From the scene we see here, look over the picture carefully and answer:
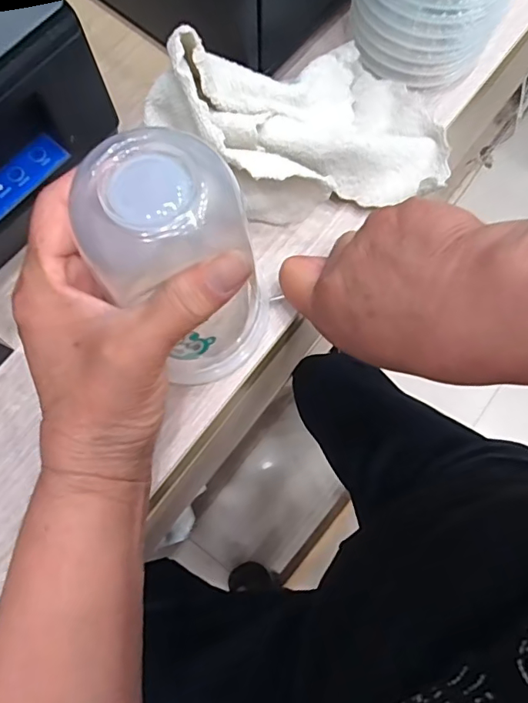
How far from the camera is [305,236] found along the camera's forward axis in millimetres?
292

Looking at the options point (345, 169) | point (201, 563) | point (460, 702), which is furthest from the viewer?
point (201, 563)

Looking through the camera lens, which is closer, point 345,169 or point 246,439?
point 345,169

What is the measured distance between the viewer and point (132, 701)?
0.215 m

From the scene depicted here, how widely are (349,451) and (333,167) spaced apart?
0.378 meters

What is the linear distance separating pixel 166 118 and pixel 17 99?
0.237ft

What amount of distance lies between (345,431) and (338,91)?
38.3 centimetres

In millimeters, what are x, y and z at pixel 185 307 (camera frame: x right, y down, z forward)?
(-29, -16, 181)

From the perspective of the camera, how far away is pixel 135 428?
198 millimetres

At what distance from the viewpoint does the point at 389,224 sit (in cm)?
21.2

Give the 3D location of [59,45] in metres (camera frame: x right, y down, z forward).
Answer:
(-0.086, -0.128, 0.207)

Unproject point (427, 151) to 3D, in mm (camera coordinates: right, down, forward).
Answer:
(98, -120, 295)

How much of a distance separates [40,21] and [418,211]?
6.74 inches

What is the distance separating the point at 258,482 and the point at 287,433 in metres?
0.132

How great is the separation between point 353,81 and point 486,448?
0.356 m

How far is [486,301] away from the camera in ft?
0.580

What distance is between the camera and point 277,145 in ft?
0.862

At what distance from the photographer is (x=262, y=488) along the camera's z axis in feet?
3.746

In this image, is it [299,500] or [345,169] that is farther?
[299,500]

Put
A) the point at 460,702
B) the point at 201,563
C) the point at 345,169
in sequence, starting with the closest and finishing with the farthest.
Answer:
the point at 460,702
the point at 345,169
the point at 201,563

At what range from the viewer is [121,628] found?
20.8 cm

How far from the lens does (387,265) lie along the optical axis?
20.6 cm
